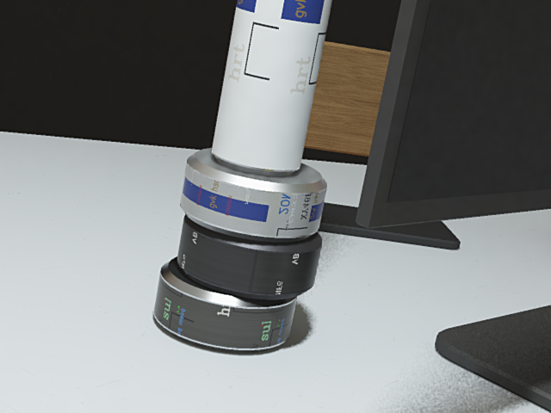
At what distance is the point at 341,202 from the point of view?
1031 mm

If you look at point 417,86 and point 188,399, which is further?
point 188,399

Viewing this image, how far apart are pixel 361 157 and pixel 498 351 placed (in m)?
3.306

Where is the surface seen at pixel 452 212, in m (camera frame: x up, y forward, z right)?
(-0.003, 0.515, 0.084)

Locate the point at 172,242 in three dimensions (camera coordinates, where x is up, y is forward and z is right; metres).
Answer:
(-0.027, 0.817, -0.078)

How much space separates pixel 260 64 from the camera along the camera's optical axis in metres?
0.600

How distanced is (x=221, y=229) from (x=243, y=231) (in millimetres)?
13

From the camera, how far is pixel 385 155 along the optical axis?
1.528ft

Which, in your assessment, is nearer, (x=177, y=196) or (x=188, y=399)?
(x=188, y=399)

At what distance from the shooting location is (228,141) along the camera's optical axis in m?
0.617

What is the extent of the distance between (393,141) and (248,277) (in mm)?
179

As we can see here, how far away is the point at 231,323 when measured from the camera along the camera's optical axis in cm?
62.3

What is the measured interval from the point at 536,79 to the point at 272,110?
0.151m

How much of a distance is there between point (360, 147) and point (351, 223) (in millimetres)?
1304

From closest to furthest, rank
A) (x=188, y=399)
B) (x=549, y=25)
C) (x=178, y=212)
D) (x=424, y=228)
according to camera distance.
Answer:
1. (x=549, y=25)
2. (x=188, y=399)
3. (x=178, y=212)
4. (x=424, y=228)

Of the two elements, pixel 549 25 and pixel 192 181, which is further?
pixel 192 181

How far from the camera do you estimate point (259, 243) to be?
61.6 cm

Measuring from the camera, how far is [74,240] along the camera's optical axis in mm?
779

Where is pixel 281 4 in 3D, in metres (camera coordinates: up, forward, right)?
(0.110, 0.591, 0.003)

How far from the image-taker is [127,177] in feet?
3.204

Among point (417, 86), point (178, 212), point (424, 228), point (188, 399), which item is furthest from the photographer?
point (424, 228)

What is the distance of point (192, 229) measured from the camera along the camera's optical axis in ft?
2.069

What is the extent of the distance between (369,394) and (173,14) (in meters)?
3.221
